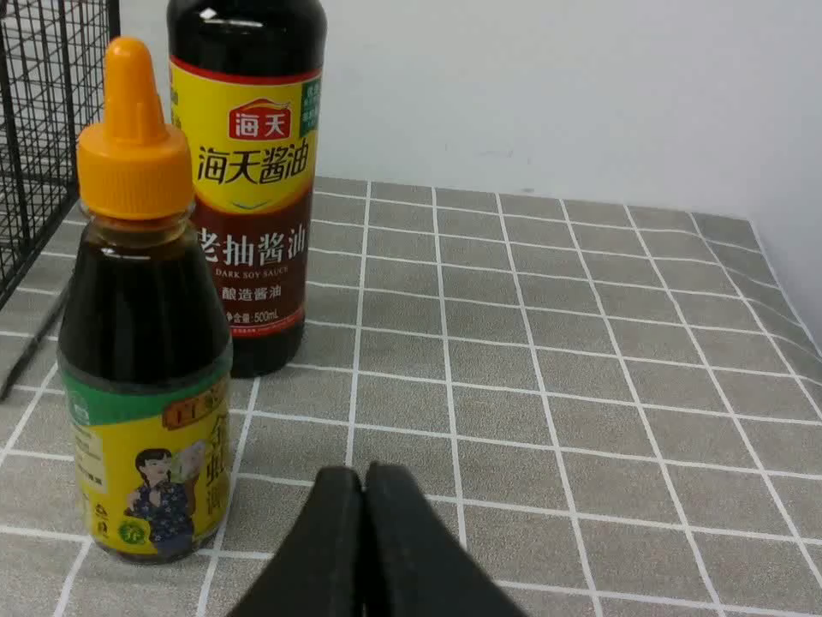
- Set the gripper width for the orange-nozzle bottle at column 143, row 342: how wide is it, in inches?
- 1.8 in.
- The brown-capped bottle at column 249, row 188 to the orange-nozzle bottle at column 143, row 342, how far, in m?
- 0.111 m.
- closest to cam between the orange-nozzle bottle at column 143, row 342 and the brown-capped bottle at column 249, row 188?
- The orange-nozzle bottle.
